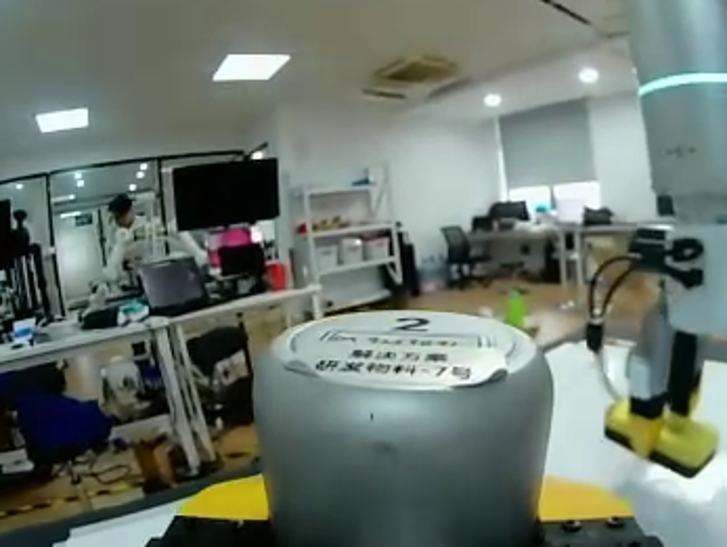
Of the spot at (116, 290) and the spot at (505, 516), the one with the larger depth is the spot at (116, 290).
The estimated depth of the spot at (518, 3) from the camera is 2.74 metres.
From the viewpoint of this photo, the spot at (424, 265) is 5.79 metres away.
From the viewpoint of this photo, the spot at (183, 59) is 3.28 metres away.
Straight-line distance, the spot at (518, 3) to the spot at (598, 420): 3.28 metres.
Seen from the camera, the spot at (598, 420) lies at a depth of 0.48 metres.
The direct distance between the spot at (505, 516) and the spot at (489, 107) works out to 6.10 metres.
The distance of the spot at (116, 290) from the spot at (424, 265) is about 3.97 metres.
